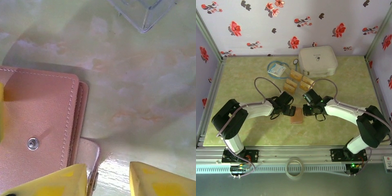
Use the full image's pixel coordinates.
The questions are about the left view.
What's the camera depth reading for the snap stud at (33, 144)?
5.5 inches.
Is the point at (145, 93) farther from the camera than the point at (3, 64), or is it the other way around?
The point at (3, 64).
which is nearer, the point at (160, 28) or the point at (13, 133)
The point at (160, 28).
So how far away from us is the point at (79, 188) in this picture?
2.9 inches.
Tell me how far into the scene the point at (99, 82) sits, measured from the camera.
5.3 inches.
